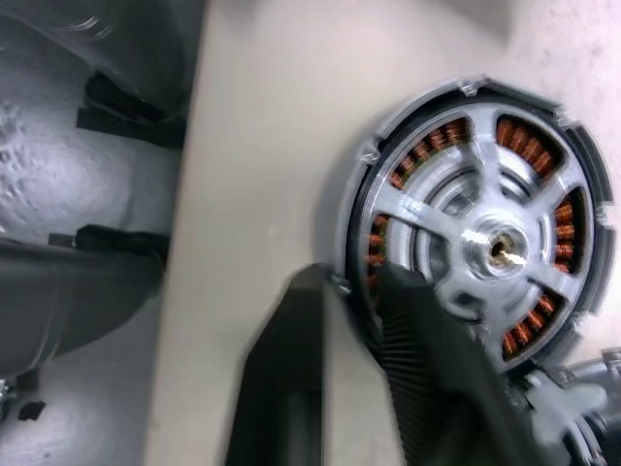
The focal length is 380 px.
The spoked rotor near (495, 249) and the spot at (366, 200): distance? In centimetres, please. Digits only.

3.9

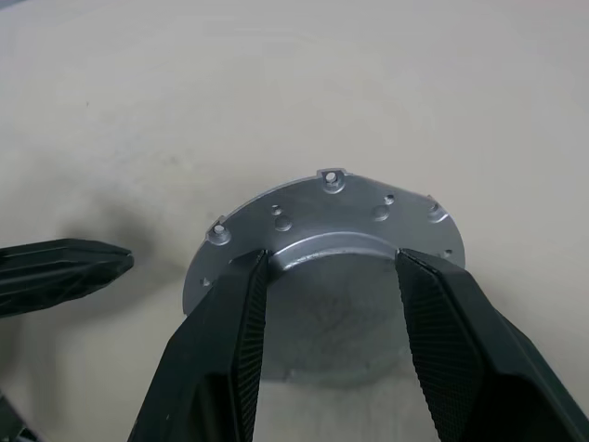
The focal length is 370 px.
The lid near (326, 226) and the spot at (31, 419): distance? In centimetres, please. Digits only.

18.4

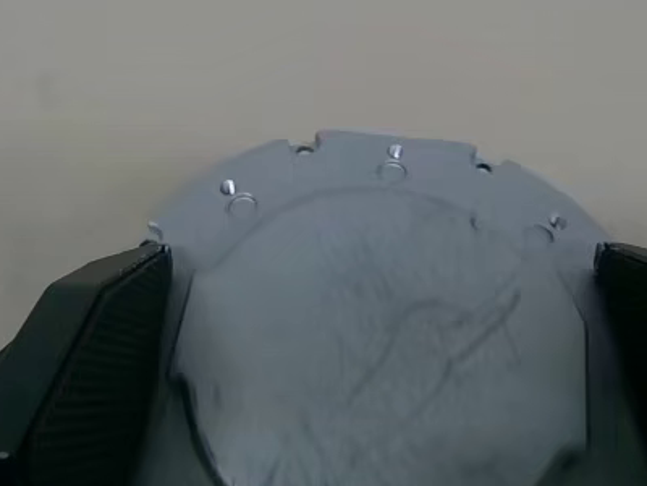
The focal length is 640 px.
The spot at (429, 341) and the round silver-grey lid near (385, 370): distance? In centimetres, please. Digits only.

0.7

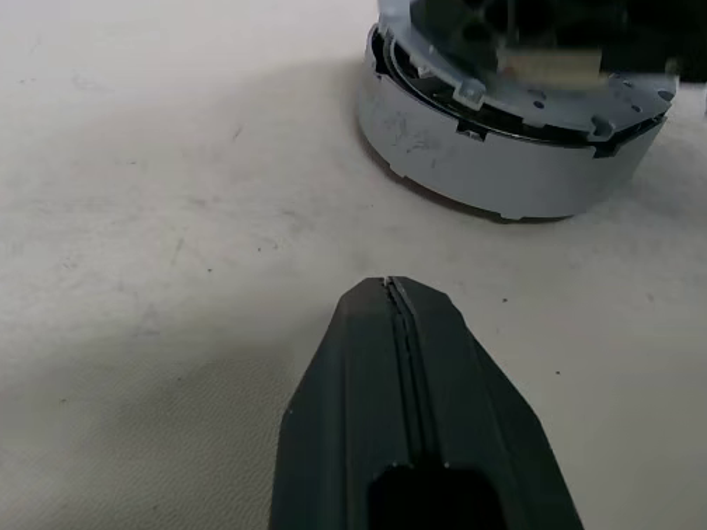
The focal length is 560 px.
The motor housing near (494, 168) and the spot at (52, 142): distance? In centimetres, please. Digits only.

12.3

